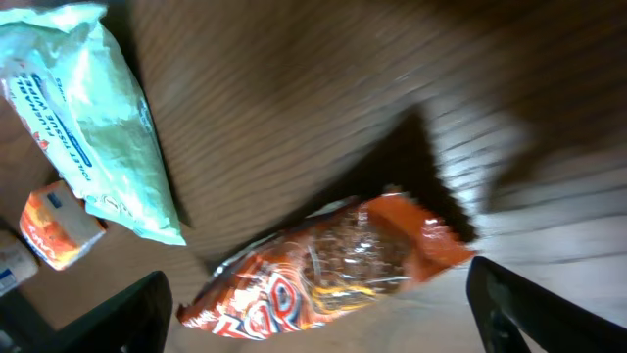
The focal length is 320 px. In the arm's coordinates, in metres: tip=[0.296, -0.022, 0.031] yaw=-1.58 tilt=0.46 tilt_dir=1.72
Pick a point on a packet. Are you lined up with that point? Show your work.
Packet: pixel (368, 249)
Where the gripper would land: (335, 250)
Offset right in the image ≈ 0.011 m
Offset up in the image ≈ 0.003 m
Image right, in the arm's axes = (cos(yaw), sin(yaw)) = (cos(-1.58), sin(-1.58)) = (-0.009, -1.000)
Image up, in the arm's axes = (-sin(yaw), cos(yaw)) = (1.000, -0.009)
Move = offset right × image right + offset up × image up = 0.011 × (-0.009, -1.000) + 0.003 × (1.000, -0.009) = (0.003, -0.011) m
New position = tip + move = (0.296, -0.022) + (0.003, -0.011) = (0.299, -0.033) m
Distance to move = √(0.003² + (-0.011)²) = 0.011 m
Lined up (within 0.02 m)? 0.011 < 0.02, so yes
